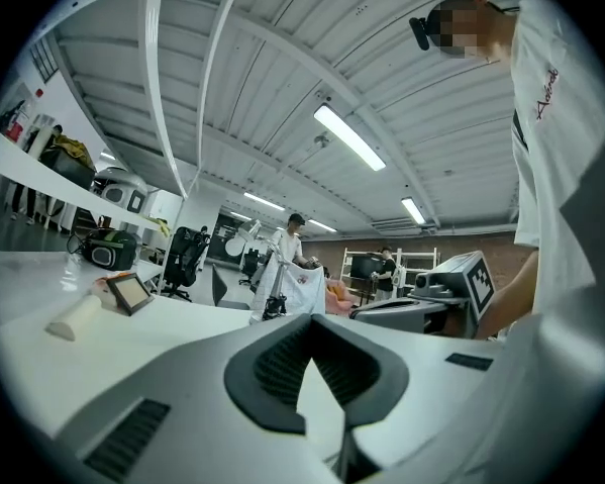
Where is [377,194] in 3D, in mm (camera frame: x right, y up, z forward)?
(1693, 1073, 3138)

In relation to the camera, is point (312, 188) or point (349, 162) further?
point (312, 188)

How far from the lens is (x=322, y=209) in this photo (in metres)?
4.535

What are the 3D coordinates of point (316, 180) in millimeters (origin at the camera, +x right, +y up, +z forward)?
(310, 1370, 3213)

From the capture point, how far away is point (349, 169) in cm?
259.5

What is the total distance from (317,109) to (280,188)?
2.718 meters

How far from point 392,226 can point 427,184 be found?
1973mm

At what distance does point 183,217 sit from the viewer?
4098mm

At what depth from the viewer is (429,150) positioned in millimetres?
1606

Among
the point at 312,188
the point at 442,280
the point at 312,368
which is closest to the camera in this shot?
the point at 442,280

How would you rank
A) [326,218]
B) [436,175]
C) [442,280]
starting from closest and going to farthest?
[442,280], [436,175], [326,218]

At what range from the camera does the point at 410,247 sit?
3.994m

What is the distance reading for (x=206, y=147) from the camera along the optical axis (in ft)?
8.673

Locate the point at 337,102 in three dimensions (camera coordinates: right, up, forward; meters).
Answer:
(0.412, 1.666, 1.392)

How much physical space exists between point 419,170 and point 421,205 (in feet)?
4.204

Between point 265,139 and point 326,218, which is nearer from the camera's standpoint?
point 265,139

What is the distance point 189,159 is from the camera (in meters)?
1.379

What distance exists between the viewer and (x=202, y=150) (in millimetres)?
2749

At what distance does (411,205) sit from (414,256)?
1.869m

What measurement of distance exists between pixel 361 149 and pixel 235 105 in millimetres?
1899

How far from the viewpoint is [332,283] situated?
11.268ft

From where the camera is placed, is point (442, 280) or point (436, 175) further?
point (436, 175)

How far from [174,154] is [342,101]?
6.779 ft
